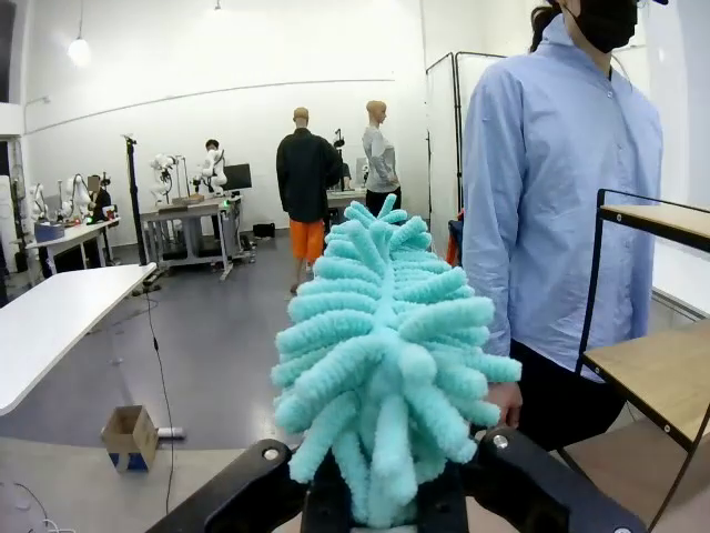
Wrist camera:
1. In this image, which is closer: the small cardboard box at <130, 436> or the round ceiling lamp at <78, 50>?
The small cardboard box.
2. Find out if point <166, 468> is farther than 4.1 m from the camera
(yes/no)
No.
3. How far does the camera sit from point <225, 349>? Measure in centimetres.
296.5 cm.
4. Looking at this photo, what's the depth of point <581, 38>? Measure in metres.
0.536 m.
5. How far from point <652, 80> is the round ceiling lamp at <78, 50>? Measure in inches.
299.0 in.
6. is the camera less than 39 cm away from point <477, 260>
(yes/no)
No.
